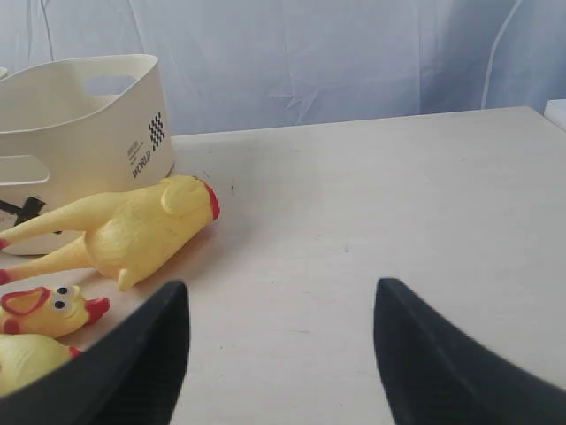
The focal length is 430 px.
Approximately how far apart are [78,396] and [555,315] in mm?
367

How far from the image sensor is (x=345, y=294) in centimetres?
37.3

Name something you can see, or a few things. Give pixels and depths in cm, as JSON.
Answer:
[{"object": "short chicken", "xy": [133, 229], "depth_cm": 37.2}]

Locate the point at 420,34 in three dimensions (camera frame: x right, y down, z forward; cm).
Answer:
(22.9, -26.2, 72.5)

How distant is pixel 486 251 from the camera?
1.324ft

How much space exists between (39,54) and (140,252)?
590mm

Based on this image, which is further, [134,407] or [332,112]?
[332,112]

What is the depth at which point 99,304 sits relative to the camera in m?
0.348

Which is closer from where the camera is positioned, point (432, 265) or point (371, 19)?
point (432, 265)

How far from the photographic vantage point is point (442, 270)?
38.9 centimetres

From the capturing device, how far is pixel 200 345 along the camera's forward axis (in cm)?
34.2

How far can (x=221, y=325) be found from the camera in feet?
1.171

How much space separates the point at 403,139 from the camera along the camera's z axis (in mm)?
613

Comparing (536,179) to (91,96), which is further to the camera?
(91,96)

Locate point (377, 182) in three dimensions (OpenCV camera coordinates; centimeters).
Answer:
(11.5, -1.3, 52.2)

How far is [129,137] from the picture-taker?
0.445m

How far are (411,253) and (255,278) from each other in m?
0.148

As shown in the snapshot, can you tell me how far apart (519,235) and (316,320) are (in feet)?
0.718
